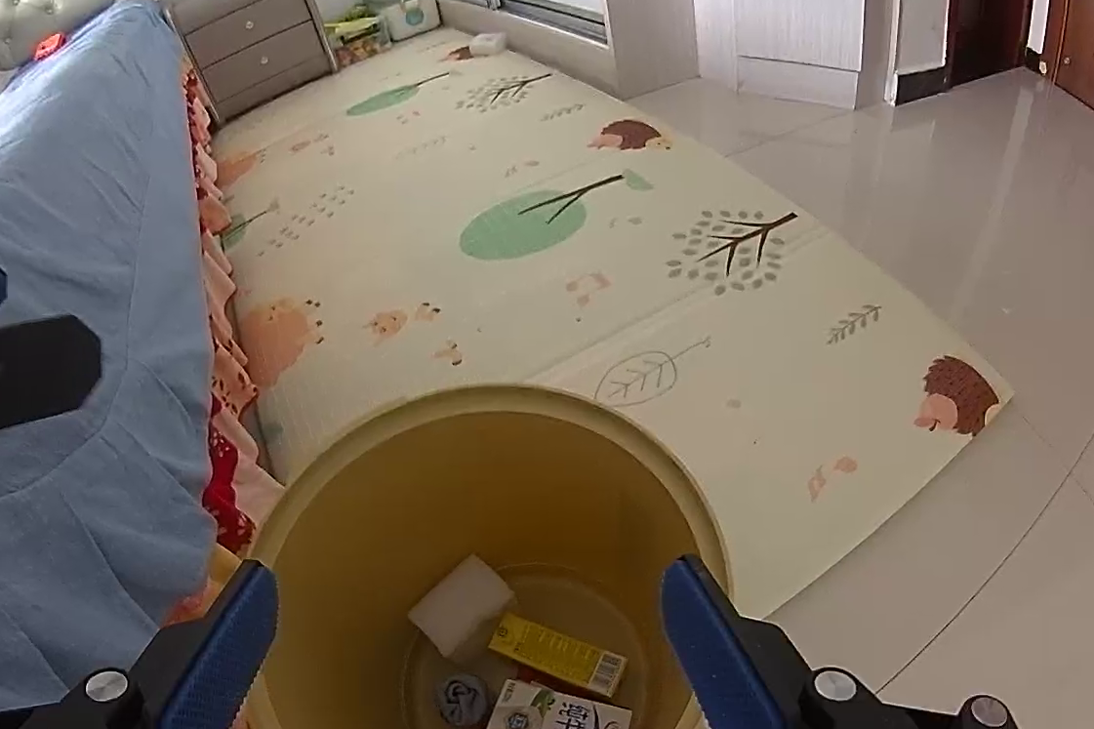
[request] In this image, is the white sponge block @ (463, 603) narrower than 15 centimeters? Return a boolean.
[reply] true
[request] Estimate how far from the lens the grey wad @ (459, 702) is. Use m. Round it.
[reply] about 0.49 meters
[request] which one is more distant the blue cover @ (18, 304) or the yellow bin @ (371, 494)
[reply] the yellow bin
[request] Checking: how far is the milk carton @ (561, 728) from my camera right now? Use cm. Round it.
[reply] about 44 centimeters
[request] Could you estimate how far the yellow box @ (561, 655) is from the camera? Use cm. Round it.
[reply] about 49 centimeters
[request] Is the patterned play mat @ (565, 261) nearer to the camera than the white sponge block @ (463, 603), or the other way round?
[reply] the white sponge block
